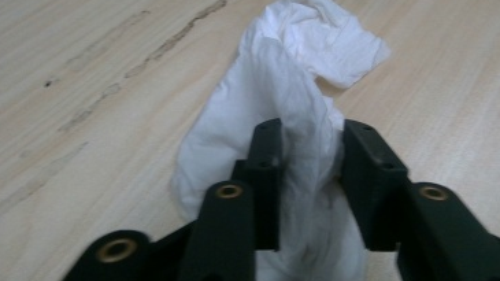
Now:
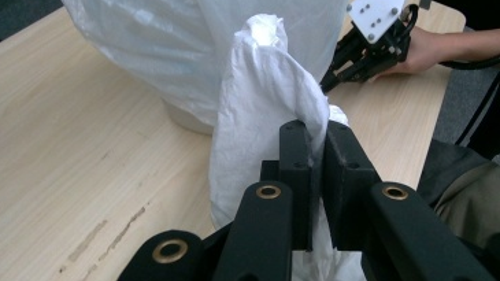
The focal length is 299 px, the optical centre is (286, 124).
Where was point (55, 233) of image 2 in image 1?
[48, 20]
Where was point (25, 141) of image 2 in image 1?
out of view
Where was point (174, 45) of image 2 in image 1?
out of view
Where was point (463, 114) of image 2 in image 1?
out of view
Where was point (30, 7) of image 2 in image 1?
out of view
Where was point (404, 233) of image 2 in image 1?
on the gripper
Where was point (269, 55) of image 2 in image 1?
moved
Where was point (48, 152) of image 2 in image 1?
out of view
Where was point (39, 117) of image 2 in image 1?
out of view
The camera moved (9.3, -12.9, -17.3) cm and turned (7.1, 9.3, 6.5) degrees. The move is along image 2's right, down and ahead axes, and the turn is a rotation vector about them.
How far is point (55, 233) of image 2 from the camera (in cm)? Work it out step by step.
Match in image 1: (48, 20)
Lens distortion: small
Corrected for the turn = (48, 20) rotated by (-7.1, -9.3, -6.5) degrees = (-44, 80)
Parallax in y = 80 - 233 = -153 px
Pixels from centre = 80 - 124 = -44 px
Depth = (focal length × move down - pixels from centre × move ahead) / parallax = (299 × (-12.9) - (-44) × (-17.3)) / (-153) = (-3857.1 - 761.2) / (-153) = -4618.3 / (-153) = 30.2 cm
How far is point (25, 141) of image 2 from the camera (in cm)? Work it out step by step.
Match in image 1: out of view, so can't triangulate
Depth by eye ≈ 34.7 cm
